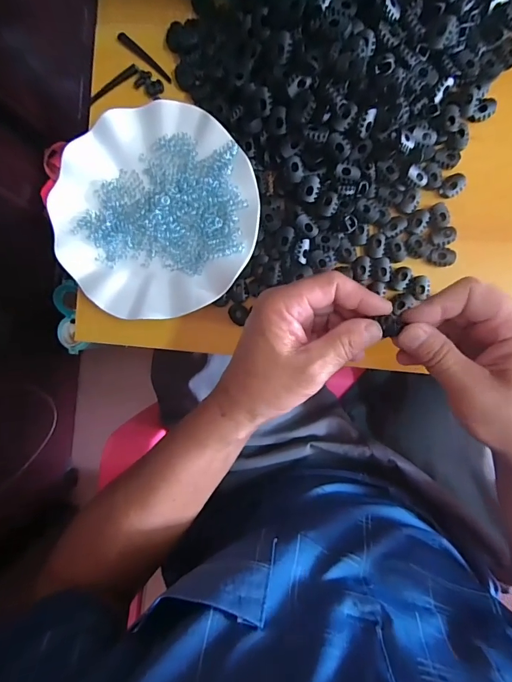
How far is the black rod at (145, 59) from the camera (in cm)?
36.3
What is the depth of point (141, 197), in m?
0.342
